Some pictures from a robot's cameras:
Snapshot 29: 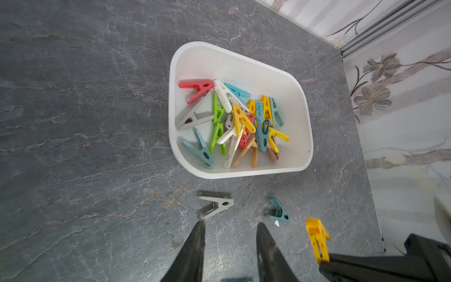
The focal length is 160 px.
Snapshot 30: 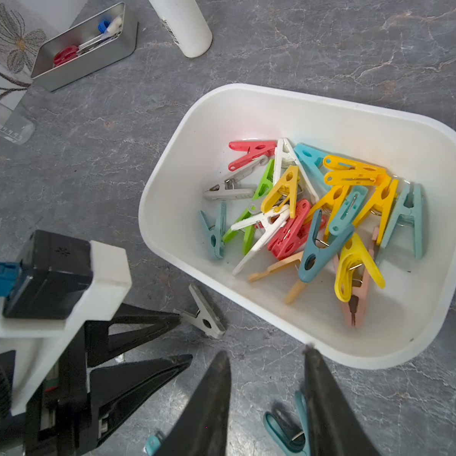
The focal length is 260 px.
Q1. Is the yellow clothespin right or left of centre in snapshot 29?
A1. right

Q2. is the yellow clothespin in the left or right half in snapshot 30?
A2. right

